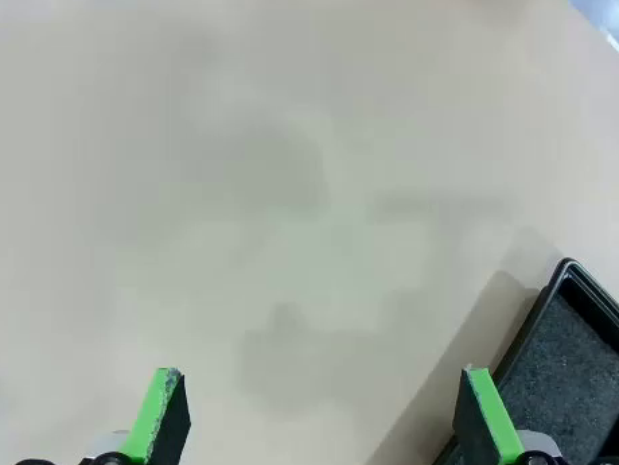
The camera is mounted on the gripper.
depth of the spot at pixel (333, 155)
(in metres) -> 0.267 m
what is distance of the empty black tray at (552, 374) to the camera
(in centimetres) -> 25.7 cm
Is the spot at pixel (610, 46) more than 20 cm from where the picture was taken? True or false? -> true
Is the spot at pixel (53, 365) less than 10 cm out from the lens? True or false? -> false
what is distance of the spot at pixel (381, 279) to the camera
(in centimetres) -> 26.1 cm
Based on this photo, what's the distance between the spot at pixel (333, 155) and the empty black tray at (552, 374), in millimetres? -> 184 mm
